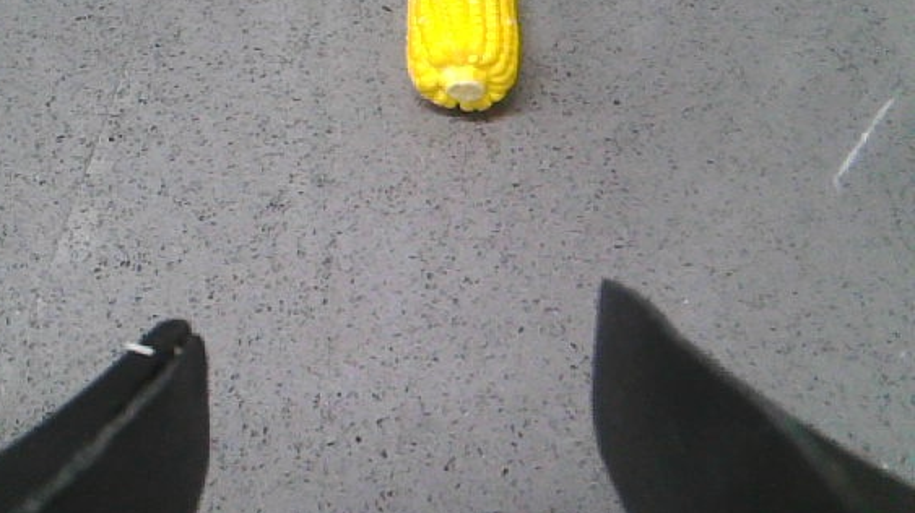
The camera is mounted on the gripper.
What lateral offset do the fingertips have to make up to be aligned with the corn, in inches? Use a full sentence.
Centering the tool tip on the corn calls for a sideways translation of 1.1 inches to the right.

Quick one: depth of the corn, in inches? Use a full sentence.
By my estimate, the corn is 14.0 inches from the camera.

